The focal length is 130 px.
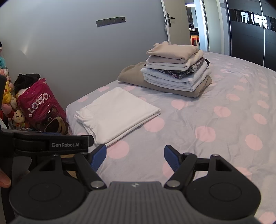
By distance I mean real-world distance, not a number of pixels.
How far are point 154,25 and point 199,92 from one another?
1.775 m

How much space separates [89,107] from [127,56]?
1315 mm

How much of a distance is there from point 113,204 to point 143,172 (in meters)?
0.278

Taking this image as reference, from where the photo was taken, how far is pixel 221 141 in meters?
0.310

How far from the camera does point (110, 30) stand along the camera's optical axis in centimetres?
132.0

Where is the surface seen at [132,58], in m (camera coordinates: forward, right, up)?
(1.691, -0.053, 0.824)

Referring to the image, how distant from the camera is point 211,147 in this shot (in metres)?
0.304

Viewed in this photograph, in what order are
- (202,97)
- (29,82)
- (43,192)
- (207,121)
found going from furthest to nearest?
1. (29,82)
2. (202,97)
3. (207,121)
4. (43,192)

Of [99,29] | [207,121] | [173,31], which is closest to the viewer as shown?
[207,121]

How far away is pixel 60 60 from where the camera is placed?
1.132 metres

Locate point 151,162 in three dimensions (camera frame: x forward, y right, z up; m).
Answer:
(0.318, 0.040, -0.120)

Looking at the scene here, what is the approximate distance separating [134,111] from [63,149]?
1.258 feet

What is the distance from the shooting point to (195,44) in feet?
10.310

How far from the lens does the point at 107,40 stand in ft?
4.481

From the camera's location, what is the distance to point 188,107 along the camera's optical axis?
0.471 m

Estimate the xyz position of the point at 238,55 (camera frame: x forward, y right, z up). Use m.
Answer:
(1.554, 1.808, 1.081)

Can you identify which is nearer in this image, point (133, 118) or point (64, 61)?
point (133, 118)

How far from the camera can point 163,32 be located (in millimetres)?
1812

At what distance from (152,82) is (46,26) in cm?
133.5

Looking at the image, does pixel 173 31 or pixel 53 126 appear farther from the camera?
pixel 173 31

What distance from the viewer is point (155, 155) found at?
334mm

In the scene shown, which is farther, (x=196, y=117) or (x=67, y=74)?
(x=67, y=74)

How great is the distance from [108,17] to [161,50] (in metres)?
1.283
